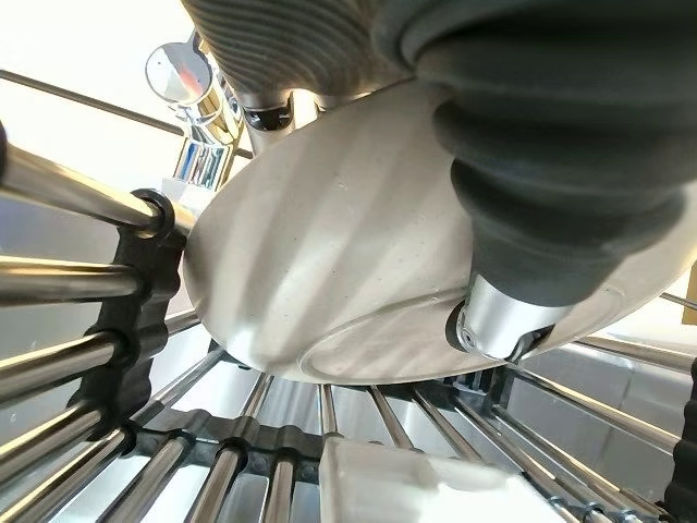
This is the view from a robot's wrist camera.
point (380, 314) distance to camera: 10.9 centimeters.
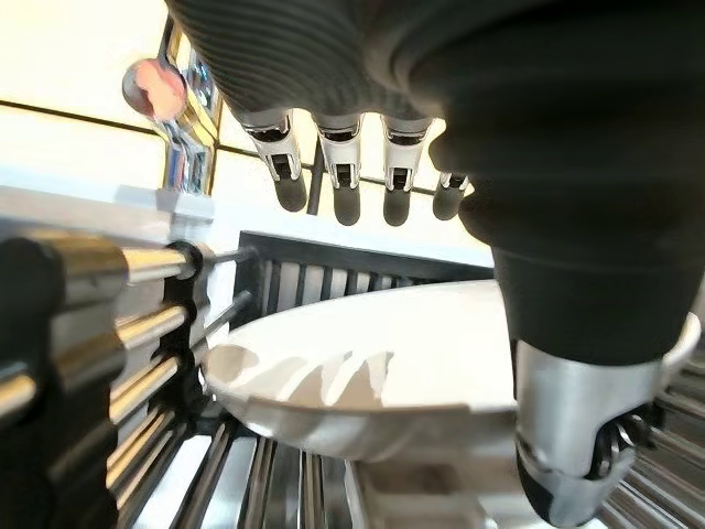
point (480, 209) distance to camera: 6.9 centimeters.
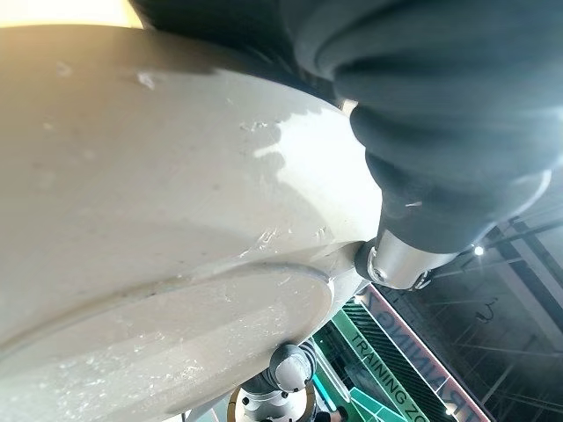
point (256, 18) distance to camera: 7.2 centimeters.
